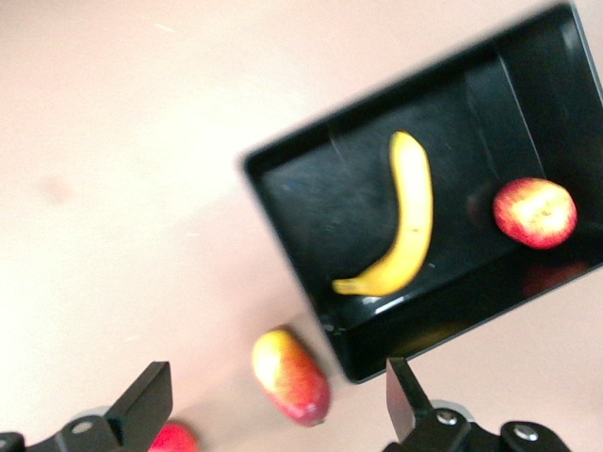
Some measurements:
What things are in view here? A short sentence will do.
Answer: There is a black tray, a banana, a red and yellow apple, a mango, a partly hidden round red object and a dark gripper.
Looking at this photo, what's the depth of the spot at pixel (229, 368) in centimetres?
Answer: 44.7 cm.
In this photo, does the mango seen at (289, 374) lie less than 90 cm from the point the shot was taken from? Return a boolean.
Answer: True
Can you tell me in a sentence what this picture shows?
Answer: A robot's gripper is over a pale surface where some fruit sits inside a black tray and some lies outside it.
how far away is the spot at pixel (273, 68) from the camera in this shot
Answer in centimetres.
Answer: 40.0 cm.
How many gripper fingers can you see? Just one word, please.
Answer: Two
